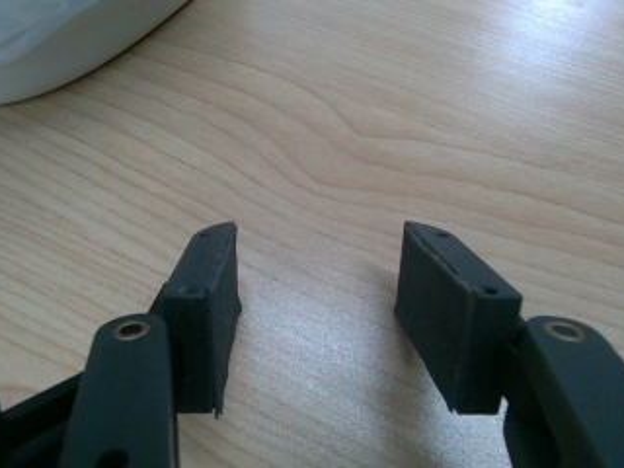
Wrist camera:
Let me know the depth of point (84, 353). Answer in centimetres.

10

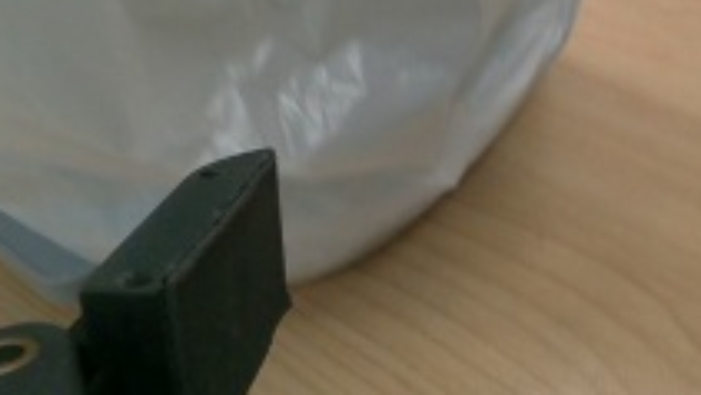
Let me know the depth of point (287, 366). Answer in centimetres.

22

